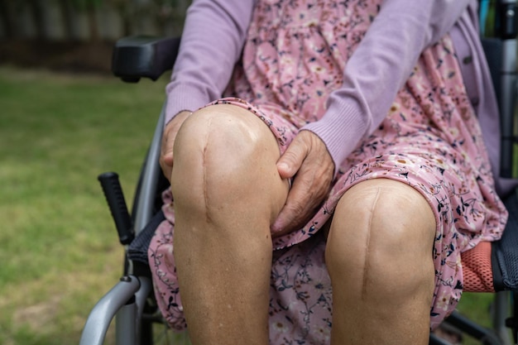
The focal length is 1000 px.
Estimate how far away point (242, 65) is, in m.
1.508
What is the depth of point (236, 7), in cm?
150.1
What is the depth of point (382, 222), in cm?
106.0
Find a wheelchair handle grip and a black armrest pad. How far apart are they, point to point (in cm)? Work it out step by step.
Wheelchair handle grip: at (117, 206), depth ≈ 136.3 cm
Black armrest pad: at (143, 57), depth ≈ 139.5 cm
Offset across the image ≈ 20.9 cm
Depth offset = 139.5 - 136.3 = 3.2 cm
Distance = √(offset across the image² + depth offset²) = √(20.9² + 3.2²) = 21.1 cm
